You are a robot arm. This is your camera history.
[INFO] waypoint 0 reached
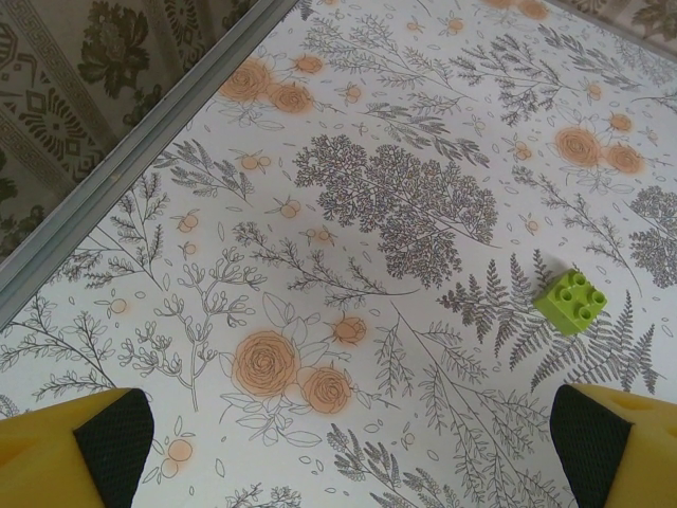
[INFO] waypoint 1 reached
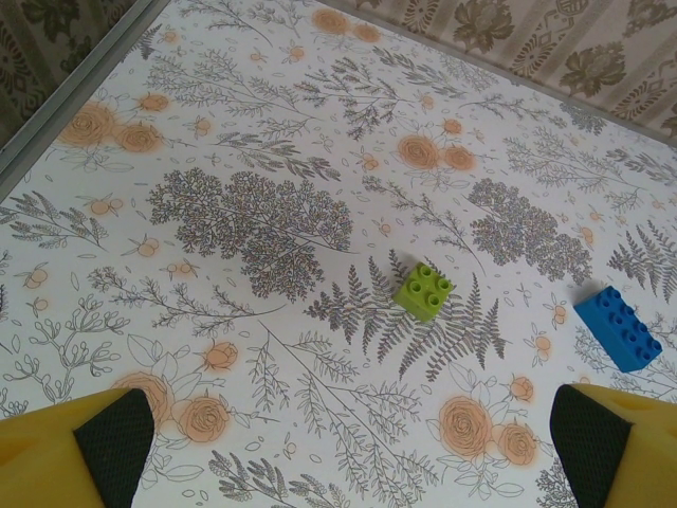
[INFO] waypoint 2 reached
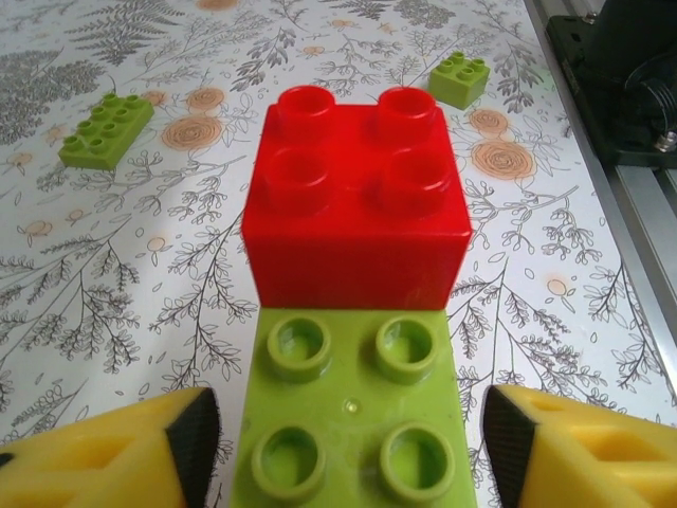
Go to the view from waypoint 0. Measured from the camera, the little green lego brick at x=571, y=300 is 27 centimeters away.
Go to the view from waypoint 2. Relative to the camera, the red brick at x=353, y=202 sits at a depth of 6 centimeters.
